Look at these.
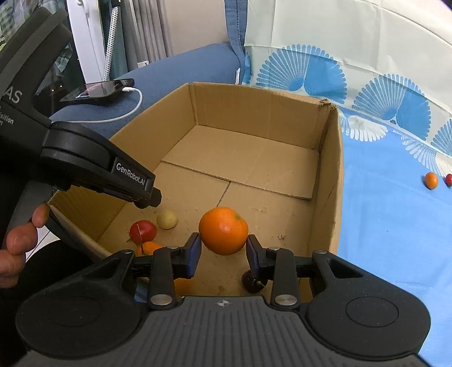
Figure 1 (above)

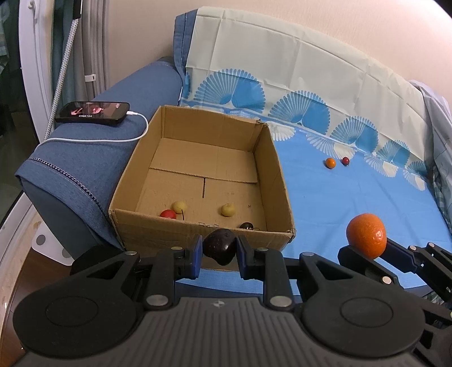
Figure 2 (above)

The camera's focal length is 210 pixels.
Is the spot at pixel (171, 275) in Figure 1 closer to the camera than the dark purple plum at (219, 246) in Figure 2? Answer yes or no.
Yes.
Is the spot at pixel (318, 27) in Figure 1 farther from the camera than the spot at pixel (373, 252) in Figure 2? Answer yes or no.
Yes.
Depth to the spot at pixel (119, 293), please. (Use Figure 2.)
~60mm.
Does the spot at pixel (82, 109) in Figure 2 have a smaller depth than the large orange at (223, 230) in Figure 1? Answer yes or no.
No.
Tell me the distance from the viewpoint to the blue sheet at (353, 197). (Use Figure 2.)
~587mm.
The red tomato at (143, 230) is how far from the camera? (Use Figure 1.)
~245mm.
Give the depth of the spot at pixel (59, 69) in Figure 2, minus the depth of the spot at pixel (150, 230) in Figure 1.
331mm.
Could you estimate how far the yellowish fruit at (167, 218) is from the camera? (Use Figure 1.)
~264mm.
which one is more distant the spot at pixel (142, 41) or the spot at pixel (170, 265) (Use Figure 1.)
The spot at pixel (142, 41).
